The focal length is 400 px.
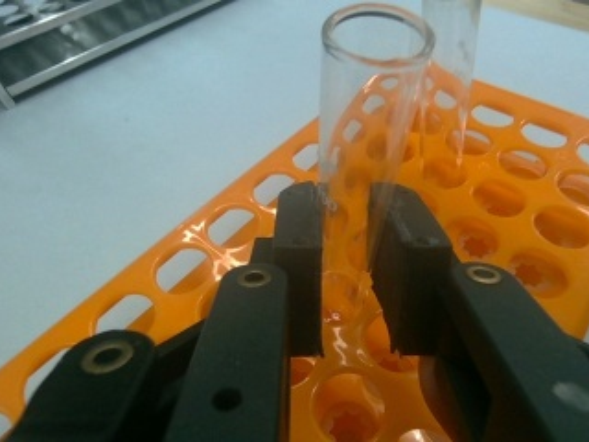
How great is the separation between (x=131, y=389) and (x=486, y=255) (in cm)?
11.5

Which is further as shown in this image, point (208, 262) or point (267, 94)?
point (267, 94)

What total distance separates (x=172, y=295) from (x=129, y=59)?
263 millimetres

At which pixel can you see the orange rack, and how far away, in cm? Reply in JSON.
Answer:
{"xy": [569, 183], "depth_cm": 14.3}

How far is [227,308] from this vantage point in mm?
67

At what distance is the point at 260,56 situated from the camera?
0.310 meters

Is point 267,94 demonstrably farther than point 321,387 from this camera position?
Yes

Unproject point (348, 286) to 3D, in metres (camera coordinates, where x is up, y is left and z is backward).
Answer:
(-0.015, -0.013, -0.094)

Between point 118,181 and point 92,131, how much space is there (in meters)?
0.056

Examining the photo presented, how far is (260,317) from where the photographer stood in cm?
6.4

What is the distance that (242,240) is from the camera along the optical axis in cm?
13.8

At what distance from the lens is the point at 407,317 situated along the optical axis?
78 mm

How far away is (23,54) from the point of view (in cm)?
28.4

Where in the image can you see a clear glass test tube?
[376,111]

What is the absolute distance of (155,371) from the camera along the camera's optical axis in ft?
0.204

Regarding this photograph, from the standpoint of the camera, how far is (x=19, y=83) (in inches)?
11.33

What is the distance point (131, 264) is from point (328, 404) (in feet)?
0.254

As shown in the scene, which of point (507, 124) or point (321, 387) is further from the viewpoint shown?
point (507, 124)

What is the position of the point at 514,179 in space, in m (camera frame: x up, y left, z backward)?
(0.015, -0.081, -0.143)
